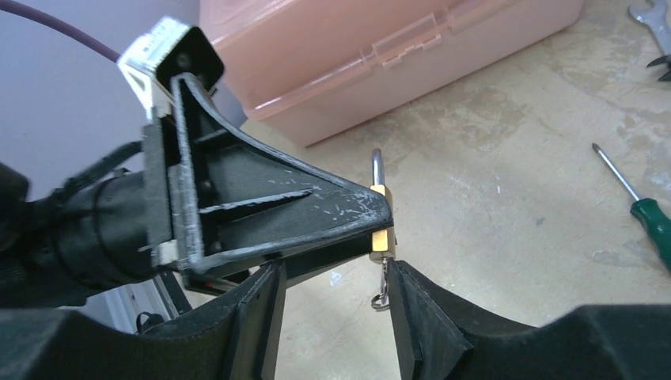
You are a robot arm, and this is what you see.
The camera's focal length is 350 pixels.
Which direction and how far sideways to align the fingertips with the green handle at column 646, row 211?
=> right 26.8 cm
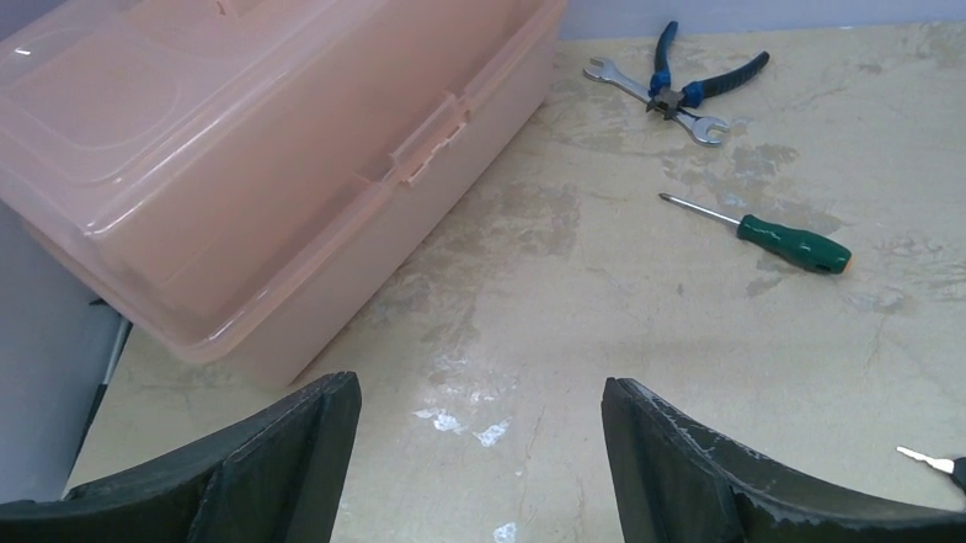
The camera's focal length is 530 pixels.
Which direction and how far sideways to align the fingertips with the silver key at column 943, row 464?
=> right 30.1 cm
